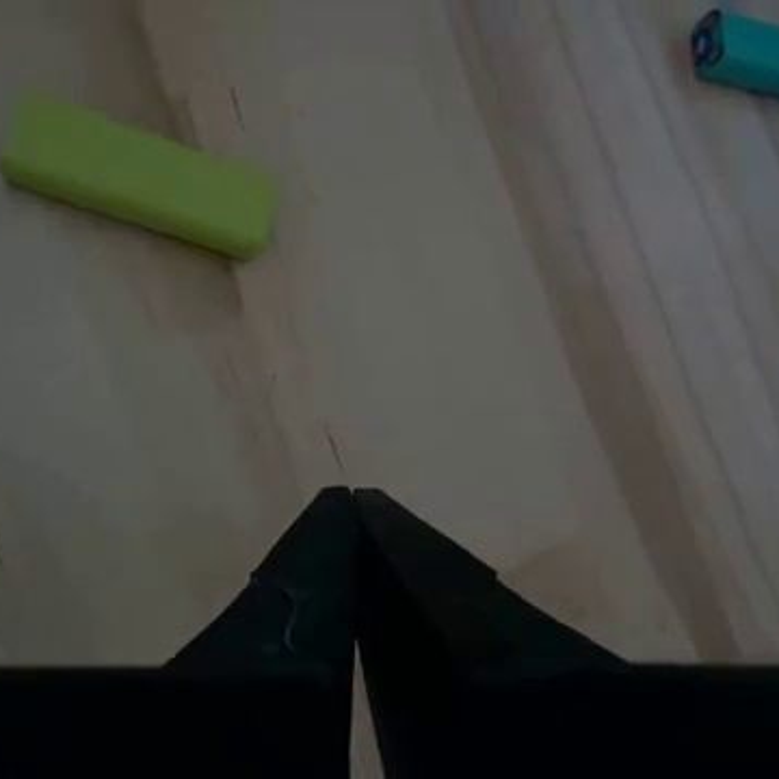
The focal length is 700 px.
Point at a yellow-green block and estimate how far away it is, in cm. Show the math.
Pixel: (78, 159)
Endpoints: (9, 134), (271, 219)
Size in pixels = sqrt((271 - 9)^2 + (219 - 134)^2) = 275 px
Real size: about 7.5 cm
Distance = focal length * real size / size in pixels = 700 * 7.5 / 275 = 19.1 cm
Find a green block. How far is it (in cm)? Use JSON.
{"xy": [751, 55], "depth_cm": 28.6}
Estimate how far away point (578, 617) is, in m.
0.233
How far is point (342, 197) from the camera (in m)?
0.232
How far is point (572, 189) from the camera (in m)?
0.263
